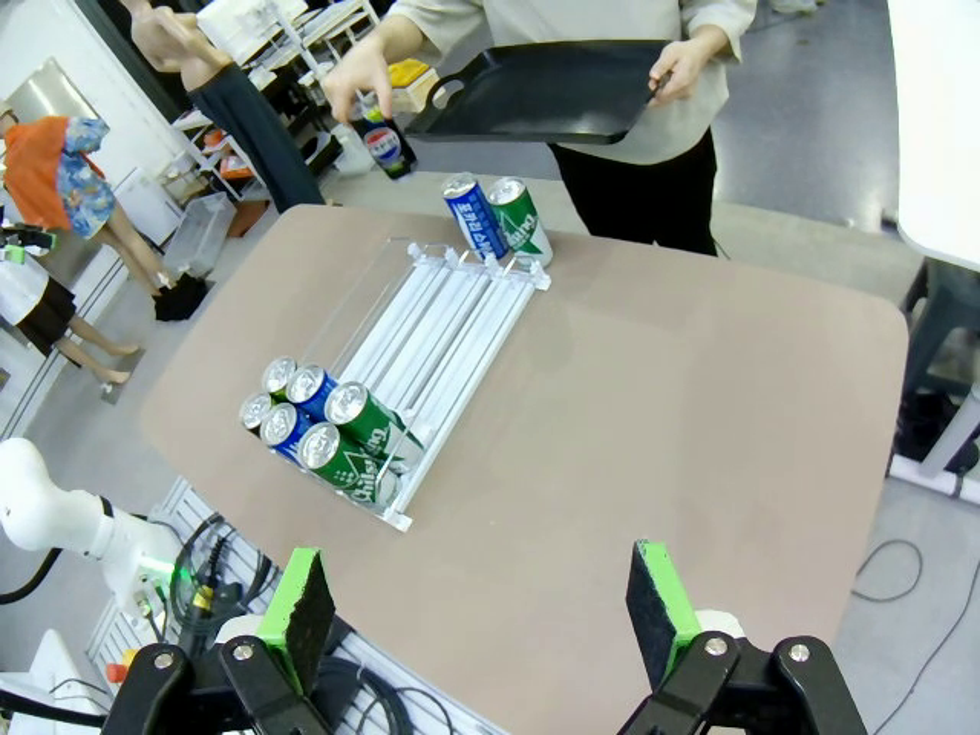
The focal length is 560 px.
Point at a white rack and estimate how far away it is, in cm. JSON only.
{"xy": [434, 329], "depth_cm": 76.8}
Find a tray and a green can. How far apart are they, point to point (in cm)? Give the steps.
Tray: at (567, 91), depth ≈ 66.6 cm
Green can: at (512, 202), depth ≈ 66.6 cm
Offset in the image plane ≈ 18.0 cm
Depth offset = 66.6 - 66.6 = 0.0 cm
Straight-line distance = √(offset in the image plane² + depth offset²) = √(18.0² + 0.0²) = 18.0 cm
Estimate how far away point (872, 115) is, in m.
1.849
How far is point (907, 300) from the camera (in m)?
1.323
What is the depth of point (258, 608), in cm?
80.3
